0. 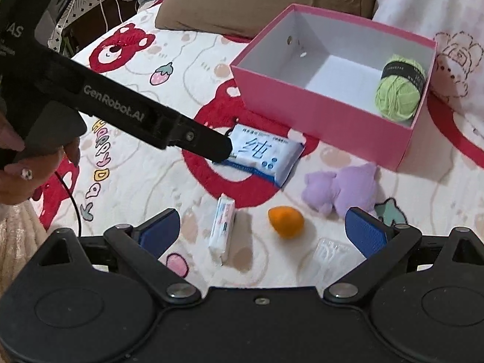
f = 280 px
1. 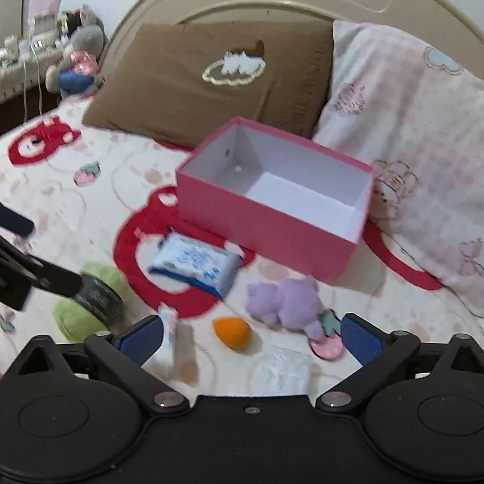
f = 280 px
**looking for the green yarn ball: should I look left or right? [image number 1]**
left

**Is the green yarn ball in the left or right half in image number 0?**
right

